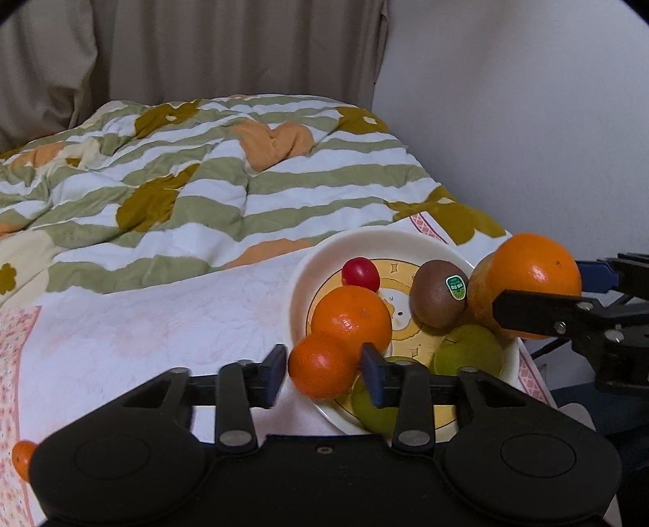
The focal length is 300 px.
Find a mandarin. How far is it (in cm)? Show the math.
Pixel: (352, 313)
Endpoints: (323, 296), (388, 345)
Span in pixels = √((388 − 323)² + (345 − 296)²) = 81 px
Physical span ≈ 5.6 cm
Distance from the camera = focal length × physical span / span in pixels = 300 × 5.6 / 81 = 20.7 cm
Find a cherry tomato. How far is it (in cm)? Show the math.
Pixel: (359, 271)
Endpoints: (342, 268), (379, 277)
Span in pixels = √((379 − 342)² + (277 − 268)²) = 38 px
Physical span ≈ 3.3 cm
Distance from the camera = focal length × physical span / span in pixels = 300 × 3.3 / 38 = 26.1 cm
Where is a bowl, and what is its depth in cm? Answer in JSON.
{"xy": [397, 253], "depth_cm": 28.6}
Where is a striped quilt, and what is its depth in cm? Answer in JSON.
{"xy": [138, 196], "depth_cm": 53.1}
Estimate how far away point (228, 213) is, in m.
0.536
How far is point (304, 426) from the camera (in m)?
0.194
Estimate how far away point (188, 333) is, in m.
0.220
